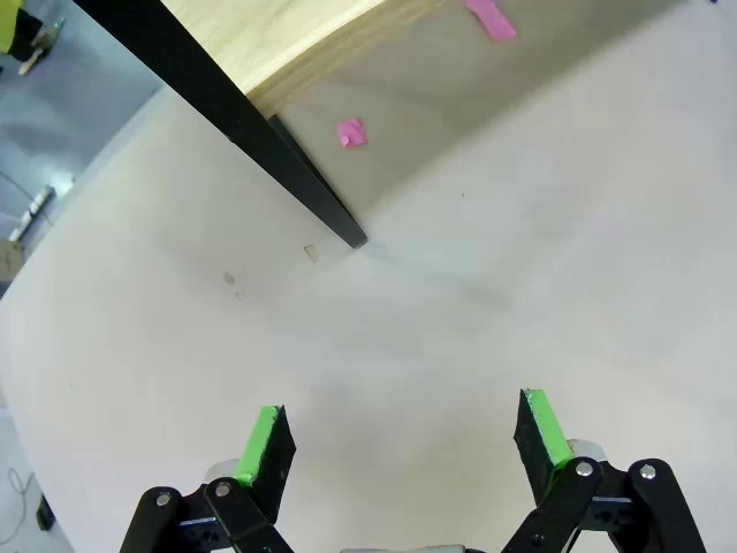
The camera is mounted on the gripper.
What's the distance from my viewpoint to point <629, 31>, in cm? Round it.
around 23 cm
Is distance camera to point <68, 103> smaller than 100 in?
yes
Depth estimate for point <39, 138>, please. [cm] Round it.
around 158 cm
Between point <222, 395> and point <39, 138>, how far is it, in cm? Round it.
around 226 cm
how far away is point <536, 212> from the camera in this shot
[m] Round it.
around 0.23 m
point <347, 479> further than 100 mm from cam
yes
